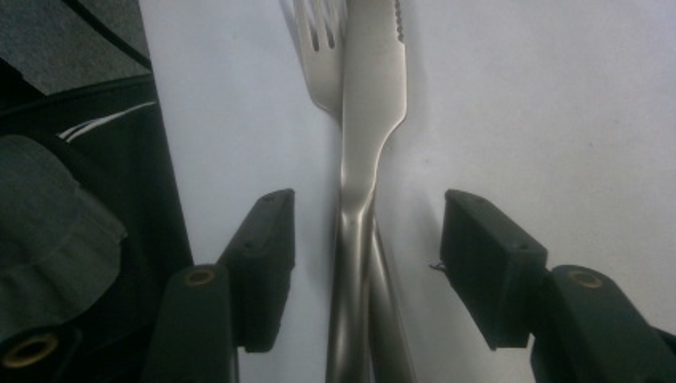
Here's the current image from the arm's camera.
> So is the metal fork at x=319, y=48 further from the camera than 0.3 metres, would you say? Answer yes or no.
No.
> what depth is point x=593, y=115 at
0.120 metres.
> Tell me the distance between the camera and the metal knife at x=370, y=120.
0.119 metres.
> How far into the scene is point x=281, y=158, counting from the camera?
0.127 metres.
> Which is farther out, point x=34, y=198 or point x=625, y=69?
Point x=34, y=198.
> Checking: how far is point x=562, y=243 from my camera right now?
0.113 metres.
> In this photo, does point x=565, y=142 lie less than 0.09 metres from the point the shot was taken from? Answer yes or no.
No.
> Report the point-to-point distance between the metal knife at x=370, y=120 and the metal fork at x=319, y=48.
0.038 metres.
